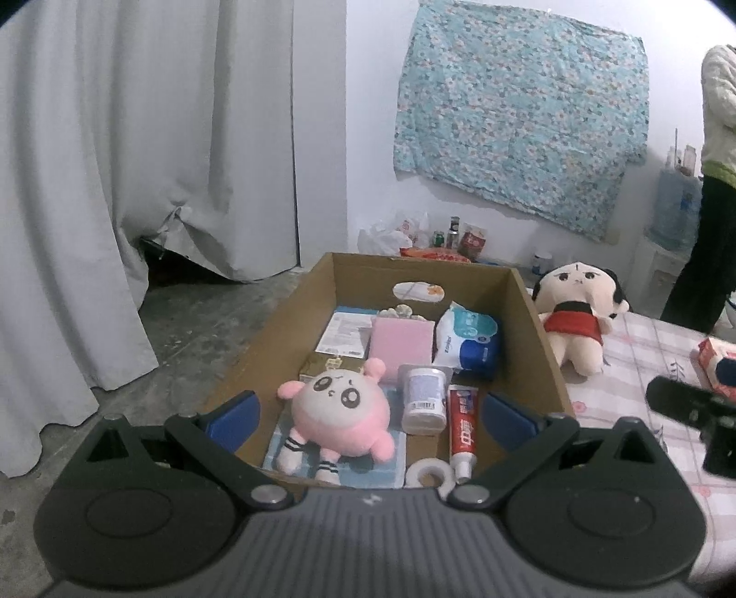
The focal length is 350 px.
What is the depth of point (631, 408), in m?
0.354
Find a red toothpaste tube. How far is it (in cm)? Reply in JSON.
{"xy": [461, 397], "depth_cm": 40.2}
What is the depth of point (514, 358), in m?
0.392
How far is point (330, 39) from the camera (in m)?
1.087
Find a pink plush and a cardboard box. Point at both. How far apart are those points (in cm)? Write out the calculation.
Pink plush: pixel (341, 412), depth ≈ 30.6 cm
Cardboard box: pixel (343, 279), depth ≈ 54.9 cm
Offset in the image plane ≈ 14.6 cm
Depth offset = 54.9 − 30.6 = 24.3 cm
Straight-line distance = √(offset in the image plane² + depth offset²) = √(14.6² + 24.3²) = 28.3 cm
